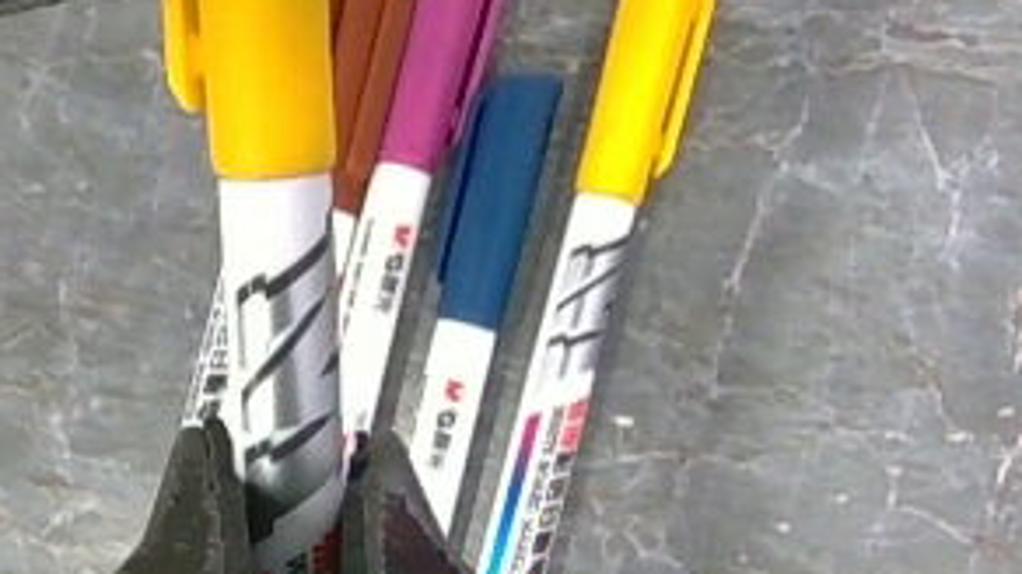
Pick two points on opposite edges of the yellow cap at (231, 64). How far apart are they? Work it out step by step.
Actual size ~ 1.4 cm
Edges: (170, 69), (331, 58)
Size in pixels = sqrt((331 - 170)**2 + (69 - 58)**2) = 161 px
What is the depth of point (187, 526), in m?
0.110
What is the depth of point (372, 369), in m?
0.225
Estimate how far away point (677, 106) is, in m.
0.218
